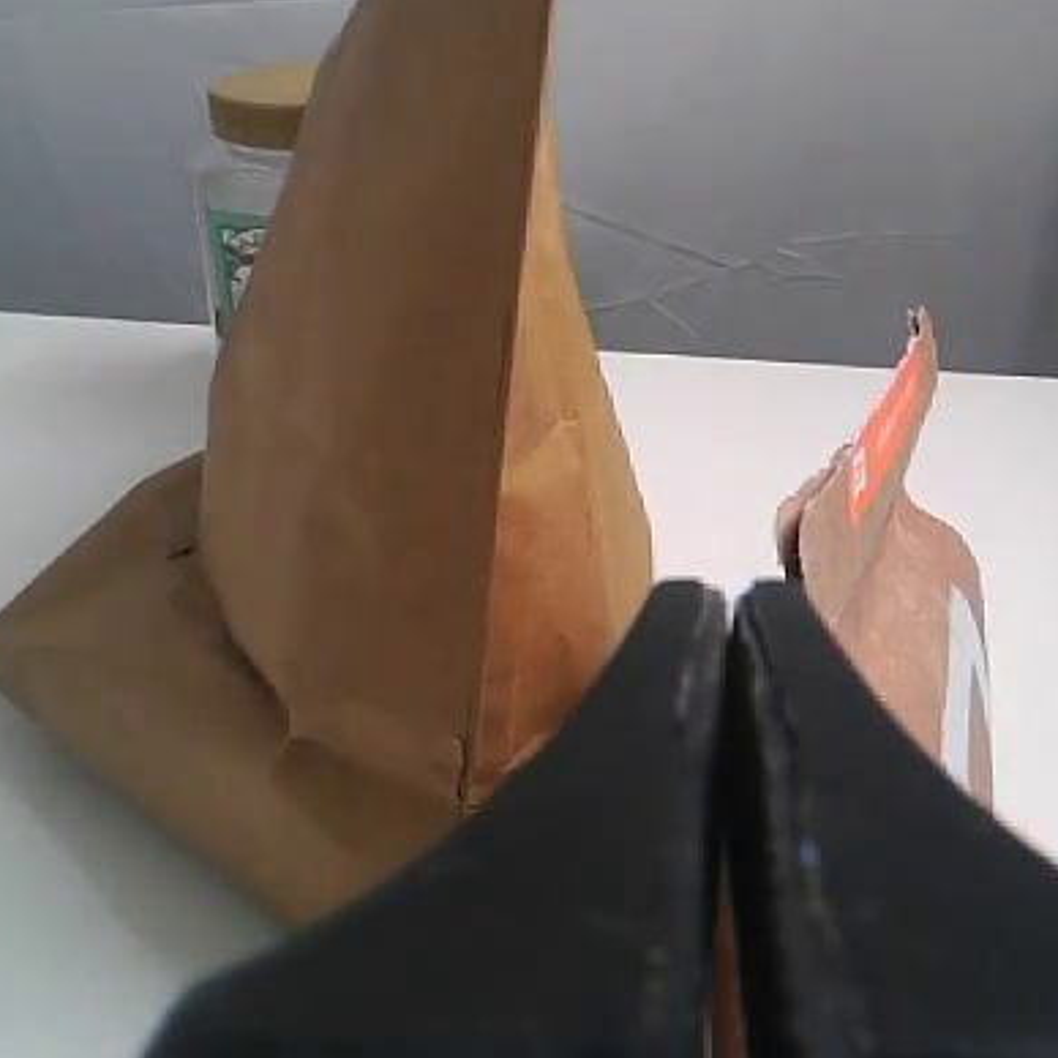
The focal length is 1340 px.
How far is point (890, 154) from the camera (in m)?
0.904
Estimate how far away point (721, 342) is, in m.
0.956
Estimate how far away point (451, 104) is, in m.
0.299
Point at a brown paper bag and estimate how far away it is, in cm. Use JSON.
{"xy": [339, 617], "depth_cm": 32.7}
